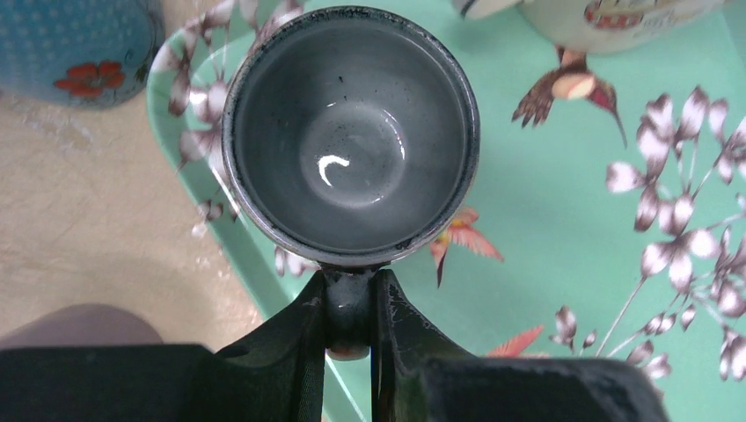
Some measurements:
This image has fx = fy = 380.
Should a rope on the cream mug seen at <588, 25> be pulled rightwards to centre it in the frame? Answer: No.
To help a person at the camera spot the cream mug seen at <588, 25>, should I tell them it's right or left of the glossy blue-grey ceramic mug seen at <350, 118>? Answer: Right.
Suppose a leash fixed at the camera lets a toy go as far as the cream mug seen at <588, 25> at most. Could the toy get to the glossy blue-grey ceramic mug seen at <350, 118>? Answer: Yes.
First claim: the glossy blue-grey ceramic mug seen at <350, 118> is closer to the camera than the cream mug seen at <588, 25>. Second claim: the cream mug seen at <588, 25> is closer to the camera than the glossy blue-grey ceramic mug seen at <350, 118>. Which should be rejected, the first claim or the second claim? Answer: The second claim.
